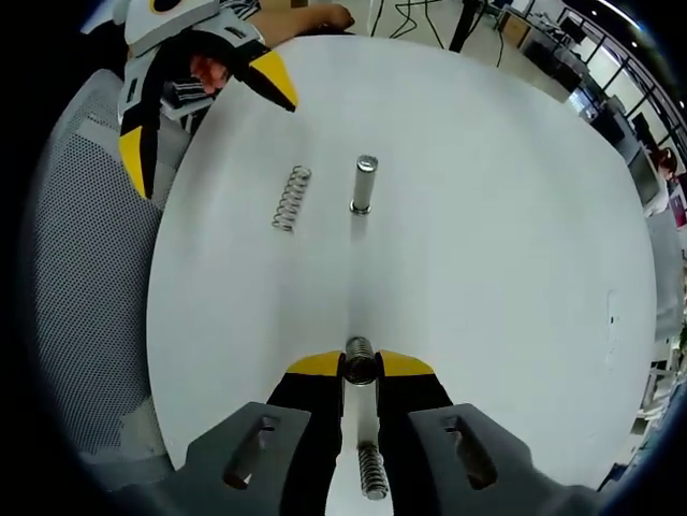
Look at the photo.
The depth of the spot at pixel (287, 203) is 16.8 cm.
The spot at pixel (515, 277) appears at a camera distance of 16.3 cm.
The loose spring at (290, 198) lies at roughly 16.9 cm from the camera.
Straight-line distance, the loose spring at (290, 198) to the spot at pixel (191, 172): 12.4 cm.
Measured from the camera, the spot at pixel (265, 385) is 13.5 cm away.
